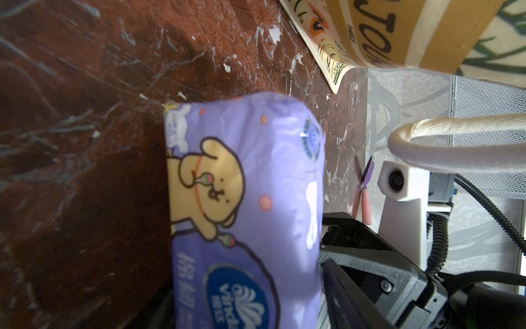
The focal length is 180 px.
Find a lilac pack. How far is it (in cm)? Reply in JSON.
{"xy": [245, 153], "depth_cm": 6.1}
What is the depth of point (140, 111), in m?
0.088
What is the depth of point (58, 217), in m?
0.068
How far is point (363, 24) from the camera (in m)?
0.122
